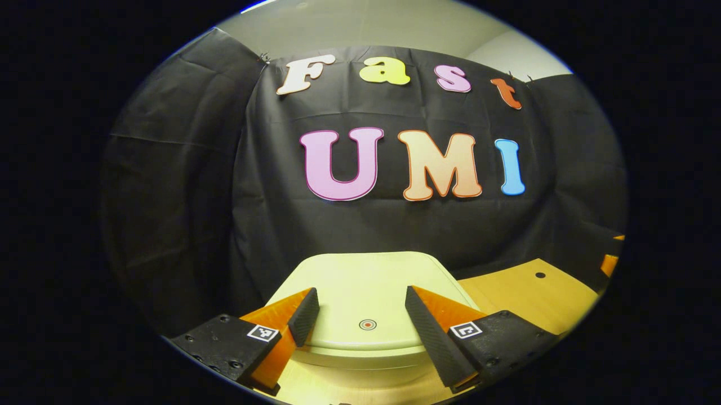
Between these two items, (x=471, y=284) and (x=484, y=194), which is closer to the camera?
(x=471, y=284)

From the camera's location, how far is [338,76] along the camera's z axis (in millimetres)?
580

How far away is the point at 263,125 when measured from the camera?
23.83 inches

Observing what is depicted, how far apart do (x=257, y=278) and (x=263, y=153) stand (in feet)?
2.17

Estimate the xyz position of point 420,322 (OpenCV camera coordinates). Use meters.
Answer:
(0.043, 0.095, 0.094)

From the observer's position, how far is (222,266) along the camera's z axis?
1.804 ft

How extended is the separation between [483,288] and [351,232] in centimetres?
54.2

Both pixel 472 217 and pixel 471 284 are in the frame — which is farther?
pixel 472 217

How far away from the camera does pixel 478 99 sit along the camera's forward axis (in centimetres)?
54.9

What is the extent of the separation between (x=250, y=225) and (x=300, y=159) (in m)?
0.38

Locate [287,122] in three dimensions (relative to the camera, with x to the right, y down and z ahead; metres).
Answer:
(-0.292, -0.372, 0.602)

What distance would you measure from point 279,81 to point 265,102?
15.3 cm

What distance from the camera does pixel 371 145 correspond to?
0.59m

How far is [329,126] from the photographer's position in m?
0.60

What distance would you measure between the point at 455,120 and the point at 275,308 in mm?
815

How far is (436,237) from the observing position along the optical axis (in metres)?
0.63

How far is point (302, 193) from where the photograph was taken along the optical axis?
2.051ft

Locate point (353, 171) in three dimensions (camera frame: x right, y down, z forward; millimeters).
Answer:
(-24, -126, 608)

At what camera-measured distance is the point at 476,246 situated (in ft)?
2.04

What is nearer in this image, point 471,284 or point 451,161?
point 471,284

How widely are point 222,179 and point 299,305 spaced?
69.1 cm
